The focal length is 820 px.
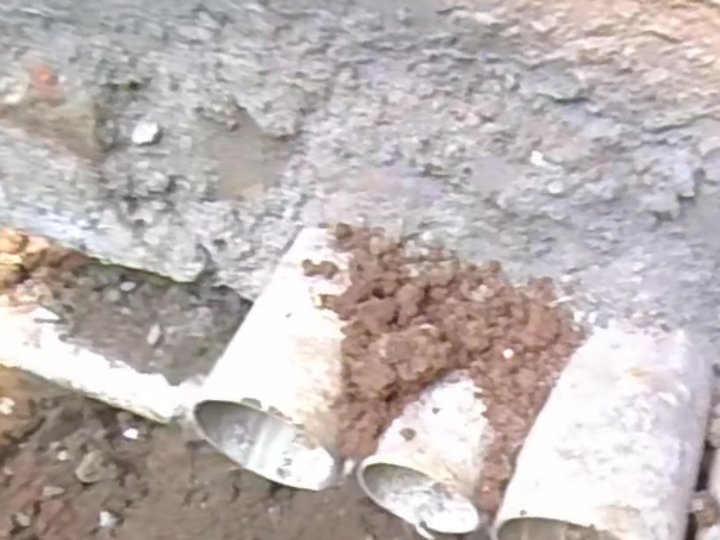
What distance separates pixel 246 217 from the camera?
703 millimetres

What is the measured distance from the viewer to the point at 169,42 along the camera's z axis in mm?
646

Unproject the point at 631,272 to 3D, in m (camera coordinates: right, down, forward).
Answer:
(0.191, 0.001, 0.556)

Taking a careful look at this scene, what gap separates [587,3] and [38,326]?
0.785m

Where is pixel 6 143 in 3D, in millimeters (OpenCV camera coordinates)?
(-305, -109, 755)

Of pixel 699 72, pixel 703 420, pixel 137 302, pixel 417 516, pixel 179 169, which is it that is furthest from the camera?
pixel 137 302

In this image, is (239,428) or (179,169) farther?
(179,169)

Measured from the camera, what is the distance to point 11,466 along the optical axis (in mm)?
1039

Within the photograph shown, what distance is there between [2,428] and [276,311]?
25.10 inches

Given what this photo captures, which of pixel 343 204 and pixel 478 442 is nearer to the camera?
pixel 478 442

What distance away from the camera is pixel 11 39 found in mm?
716

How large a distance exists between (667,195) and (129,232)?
1.564ft

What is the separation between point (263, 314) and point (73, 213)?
0.270m

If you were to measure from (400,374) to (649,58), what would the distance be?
0.249m

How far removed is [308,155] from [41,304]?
1.780 ft

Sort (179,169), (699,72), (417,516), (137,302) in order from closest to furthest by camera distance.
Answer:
(699,72), (417,516), (179,169), (137,302)

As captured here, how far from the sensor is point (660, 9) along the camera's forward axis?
45.5cm

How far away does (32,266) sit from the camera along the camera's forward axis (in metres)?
1.085

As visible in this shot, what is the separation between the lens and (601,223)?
0.554 metres

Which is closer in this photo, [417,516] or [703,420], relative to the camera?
[703,420]

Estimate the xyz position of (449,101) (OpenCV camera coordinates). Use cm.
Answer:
(6.3, -11.5, 56.6)

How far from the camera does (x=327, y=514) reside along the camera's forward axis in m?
0.869

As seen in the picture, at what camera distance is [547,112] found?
53.3cm
